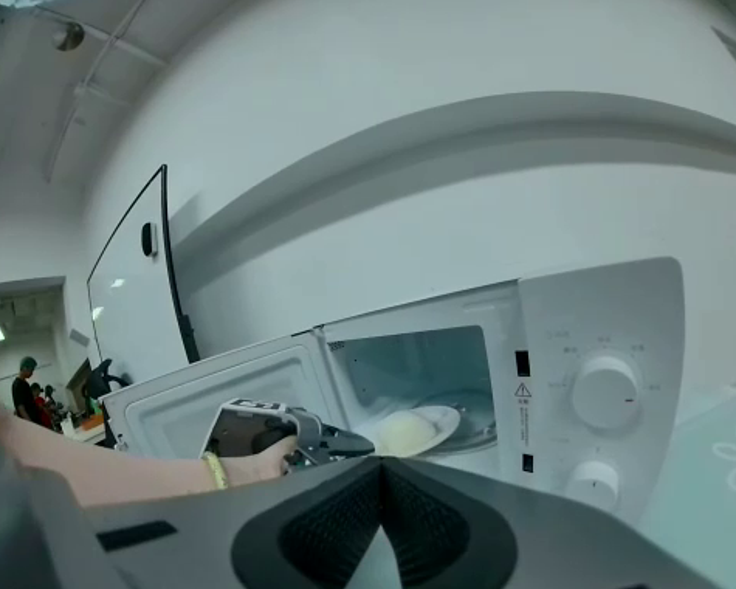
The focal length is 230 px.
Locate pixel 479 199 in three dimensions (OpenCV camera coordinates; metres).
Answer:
(0.328, -0.295, 0.655)

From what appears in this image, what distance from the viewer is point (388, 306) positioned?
272 mm

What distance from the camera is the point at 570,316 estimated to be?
0.357 ft

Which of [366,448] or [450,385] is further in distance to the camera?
[450,385]

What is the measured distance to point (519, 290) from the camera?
5.29 inches

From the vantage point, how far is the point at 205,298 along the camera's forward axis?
3.297ft

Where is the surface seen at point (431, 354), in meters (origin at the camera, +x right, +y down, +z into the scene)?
(0.157, 0.144, 0.548)

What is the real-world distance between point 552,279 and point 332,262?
0.725 m

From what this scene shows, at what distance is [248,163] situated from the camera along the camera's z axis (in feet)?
2.356

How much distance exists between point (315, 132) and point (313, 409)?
0.738m

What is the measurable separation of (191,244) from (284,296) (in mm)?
511

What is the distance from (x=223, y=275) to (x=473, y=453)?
1094 millimetres

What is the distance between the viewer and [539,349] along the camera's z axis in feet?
0.412

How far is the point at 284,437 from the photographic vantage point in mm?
211

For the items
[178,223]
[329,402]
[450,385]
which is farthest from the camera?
[178,223]

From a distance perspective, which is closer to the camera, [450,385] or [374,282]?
[450,385]

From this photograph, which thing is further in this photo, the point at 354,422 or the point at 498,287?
the point at 354,422

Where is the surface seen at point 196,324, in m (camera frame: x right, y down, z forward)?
(-0.872, 0.123, 1.038)

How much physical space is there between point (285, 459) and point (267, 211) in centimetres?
90.8

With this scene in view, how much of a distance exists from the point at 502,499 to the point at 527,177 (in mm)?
829

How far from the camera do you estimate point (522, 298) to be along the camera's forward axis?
133 mm

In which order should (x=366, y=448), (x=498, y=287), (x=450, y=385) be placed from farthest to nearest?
1. (x=450, y=385)
2. (x=366, y=448)
3. (x=498, y=287)

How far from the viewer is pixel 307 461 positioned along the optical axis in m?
0.166
